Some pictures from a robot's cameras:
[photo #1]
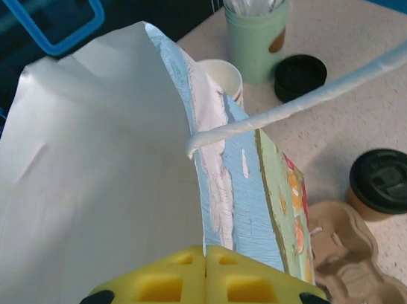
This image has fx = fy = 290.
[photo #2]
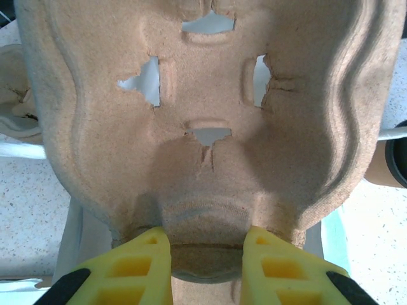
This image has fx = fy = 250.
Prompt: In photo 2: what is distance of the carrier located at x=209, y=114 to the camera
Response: 11.4 cm

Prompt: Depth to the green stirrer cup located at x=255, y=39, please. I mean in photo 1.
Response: 50.3 cm

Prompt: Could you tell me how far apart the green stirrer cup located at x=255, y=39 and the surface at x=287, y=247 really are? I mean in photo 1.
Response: 39.7 cm

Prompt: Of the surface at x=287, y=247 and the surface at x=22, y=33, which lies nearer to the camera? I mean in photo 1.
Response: the surface at x=287, y=247

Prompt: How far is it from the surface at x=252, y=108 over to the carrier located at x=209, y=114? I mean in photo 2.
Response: 2.0 cm

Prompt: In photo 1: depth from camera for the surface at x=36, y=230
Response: 23.0 cm

